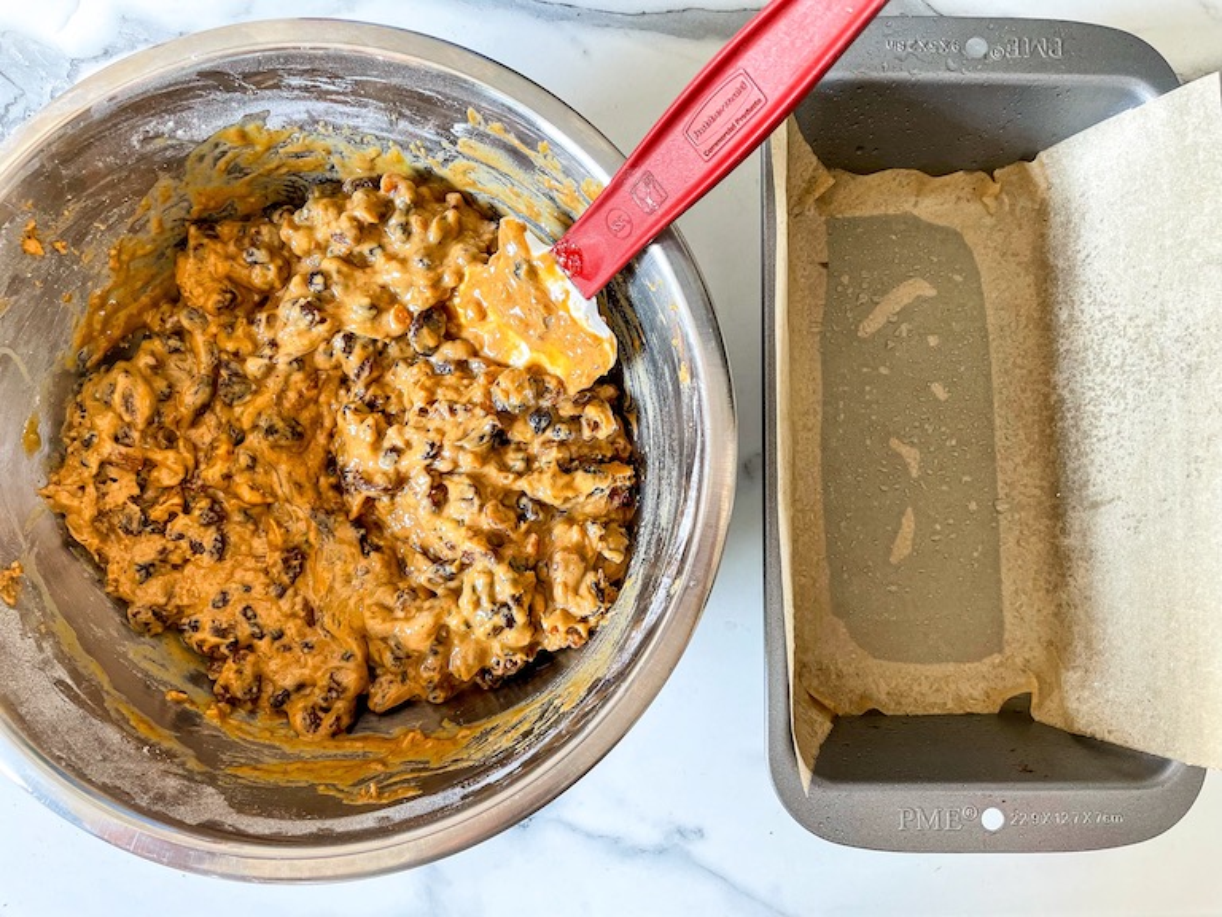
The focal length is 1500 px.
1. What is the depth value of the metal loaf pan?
51cm.
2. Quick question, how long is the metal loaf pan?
27cm.
